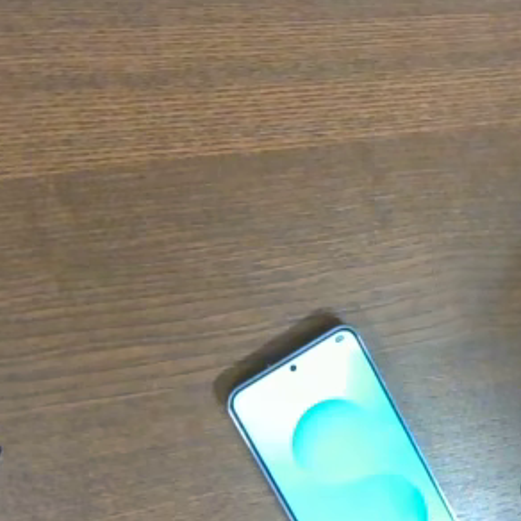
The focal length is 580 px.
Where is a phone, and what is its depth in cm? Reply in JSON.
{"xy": [322, 427], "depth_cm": 27.2}
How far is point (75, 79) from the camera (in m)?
0.26
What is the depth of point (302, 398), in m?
0.27
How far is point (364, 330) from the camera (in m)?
0.28
